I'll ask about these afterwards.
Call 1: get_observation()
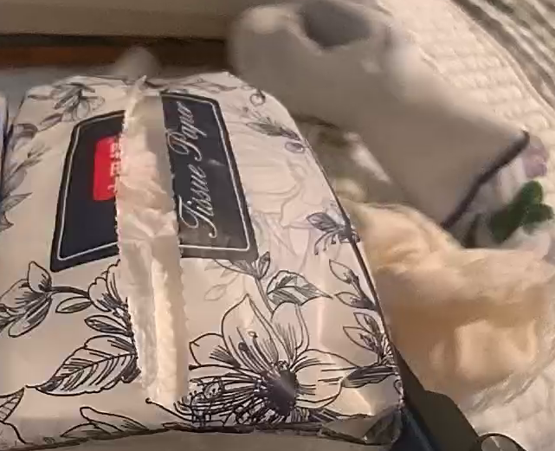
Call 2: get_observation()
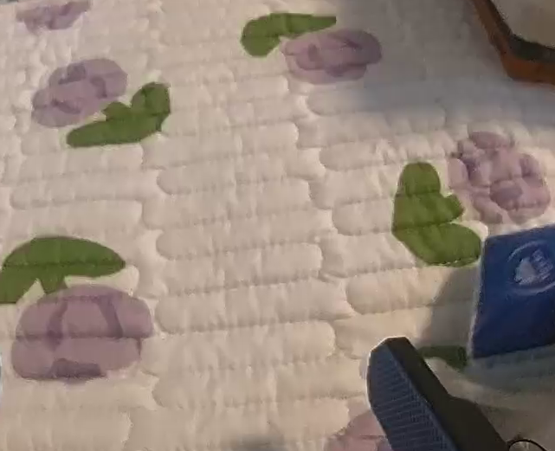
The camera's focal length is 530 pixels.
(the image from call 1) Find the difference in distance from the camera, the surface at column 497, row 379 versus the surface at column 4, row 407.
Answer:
7.5 centimetres
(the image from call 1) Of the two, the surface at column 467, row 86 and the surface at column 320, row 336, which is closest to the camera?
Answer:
the surface at column 320, row 336
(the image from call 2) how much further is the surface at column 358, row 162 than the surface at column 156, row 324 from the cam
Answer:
3.5 centimetres
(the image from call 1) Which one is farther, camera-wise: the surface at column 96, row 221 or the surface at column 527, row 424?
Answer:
the surface at column 527, row 424
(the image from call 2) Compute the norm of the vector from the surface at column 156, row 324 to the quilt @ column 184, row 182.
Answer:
5.9 centimetres
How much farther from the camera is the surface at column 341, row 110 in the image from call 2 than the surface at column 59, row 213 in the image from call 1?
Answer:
12.6 centimetres
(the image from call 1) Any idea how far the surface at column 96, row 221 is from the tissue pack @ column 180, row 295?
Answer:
2.1 centimetres
